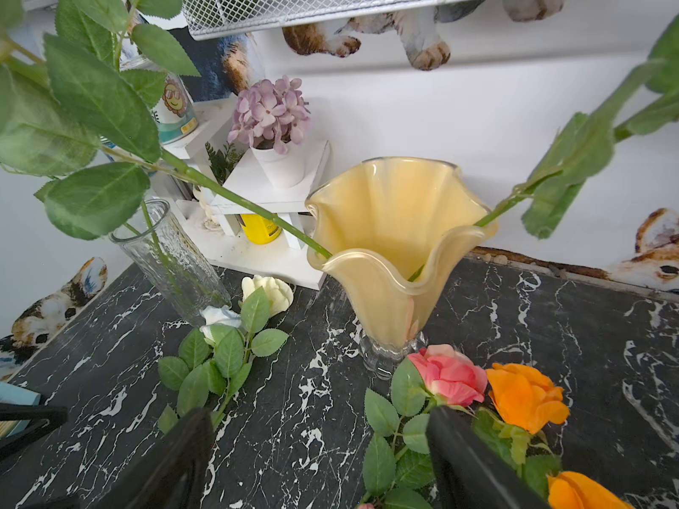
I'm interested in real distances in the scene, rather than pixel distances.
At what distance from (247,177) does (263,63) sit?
17.2cm

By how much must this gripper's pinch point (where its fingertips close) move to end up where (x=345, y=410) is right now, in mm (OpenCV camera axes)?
(8, 127, 256)

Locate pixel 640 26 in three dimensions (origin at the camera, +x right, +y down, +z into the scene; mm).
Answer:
(264, -187, 272)

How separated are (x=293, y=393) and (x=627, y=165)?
46.5cm

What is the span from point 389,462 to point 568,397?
0.21 metres

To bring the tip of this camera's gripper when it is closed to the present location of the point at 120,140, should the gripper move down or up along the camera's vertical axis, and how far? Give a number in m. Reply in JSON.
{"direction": "up", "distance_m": 0.107}

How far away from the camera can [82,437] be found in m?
0.37

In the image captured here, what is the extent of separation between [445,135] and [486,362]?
0.928ft

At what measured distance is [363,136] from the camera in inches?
17.87

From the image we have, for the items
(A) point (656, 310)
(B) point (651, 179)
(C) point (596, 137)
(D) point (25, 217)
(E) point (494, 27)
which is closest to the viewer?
(C) point (596, 137)

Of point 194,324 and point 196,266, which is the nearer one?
point 196,266

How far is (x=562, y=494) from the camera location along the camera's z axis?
6.0cm

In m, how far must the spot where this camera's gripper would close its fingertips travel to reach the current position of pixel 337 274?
0.13

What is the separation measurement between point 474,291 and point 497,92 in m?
0.24

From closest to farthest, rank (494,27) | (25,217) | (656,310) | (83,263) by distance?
(494,27), (656,310), (25,217), (83,263)

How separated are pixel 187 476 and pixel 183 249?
0.35 metres

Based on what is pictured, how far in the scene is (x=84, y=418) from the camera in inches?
15.35

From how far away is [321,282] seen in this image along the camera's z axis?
478mm

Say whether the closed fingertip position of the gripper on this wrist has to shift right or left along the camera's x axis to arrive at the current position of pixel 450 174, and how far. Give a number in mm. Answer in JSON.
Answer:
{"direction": "right", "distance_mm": 93}

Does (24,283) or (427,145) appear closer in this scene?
(427,145)

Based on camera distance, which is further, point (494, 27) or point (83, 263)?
point (83, 263)

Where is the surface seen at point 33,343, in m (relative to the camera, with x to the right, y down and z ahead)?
(-0.611, 0.166, 0.524)

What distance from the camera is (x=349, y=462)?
12.36 inches

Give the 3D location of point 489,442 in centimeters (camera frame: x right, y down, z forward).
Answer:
(4.4, 5.2, 8.6)

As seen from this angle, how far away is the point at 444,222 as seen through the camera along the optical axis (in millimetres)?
254

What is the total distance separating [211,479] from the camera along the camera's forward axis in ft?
1.05

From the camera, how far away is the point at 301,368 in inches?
15.49
